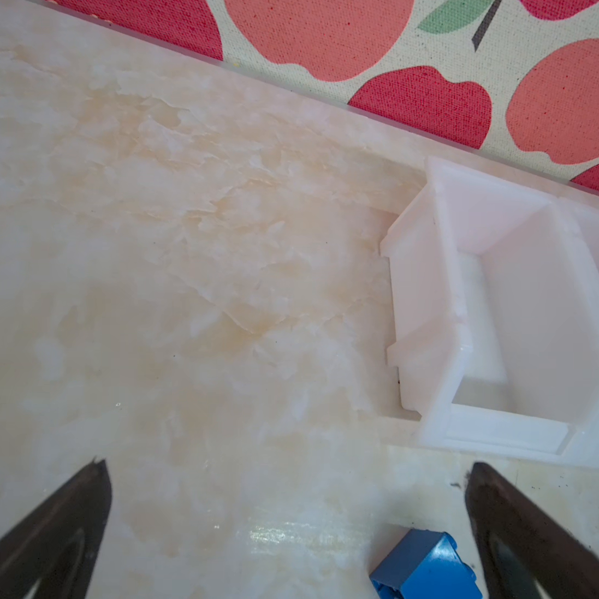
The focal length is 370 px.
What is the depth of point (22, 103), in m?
0.28
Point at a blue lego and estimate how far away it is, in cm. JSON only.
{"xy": [423, 574], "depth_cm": 18.7}
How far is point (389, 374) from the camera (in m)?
0.27
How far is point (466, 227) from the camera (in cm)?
32.0
